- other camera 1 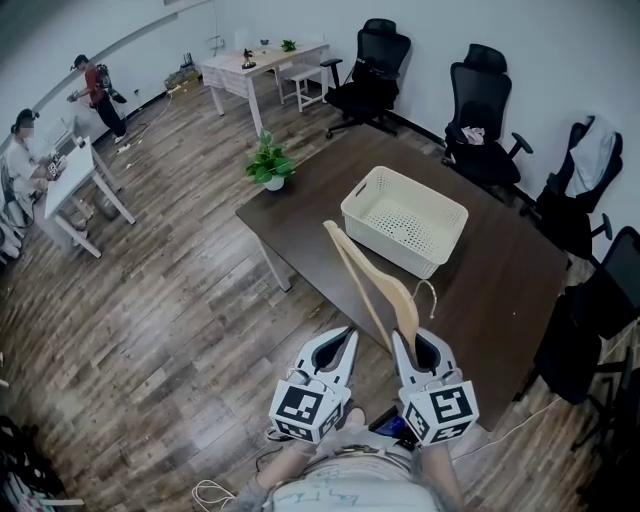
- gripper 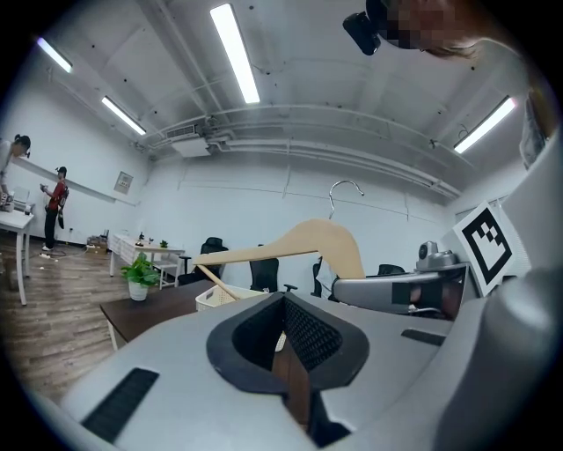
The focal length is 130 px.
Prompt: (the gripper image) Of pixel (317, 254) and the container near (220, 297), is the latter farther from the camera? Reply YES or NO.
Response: NO.

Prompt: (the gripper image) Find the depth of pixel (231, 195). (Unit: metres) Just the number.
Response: 2.51

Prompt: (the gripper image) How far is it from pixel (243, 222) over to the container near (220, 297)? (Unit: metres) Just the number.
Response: 1.86

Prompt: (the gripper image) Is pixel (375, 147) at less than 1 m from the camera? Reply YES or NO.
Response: NO.

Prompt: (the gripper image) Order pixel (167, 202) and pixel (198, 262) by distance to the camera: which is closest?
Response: pixel (198, 262)

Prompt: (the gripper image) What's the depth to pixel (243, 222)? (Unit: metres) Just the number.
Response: 2.37

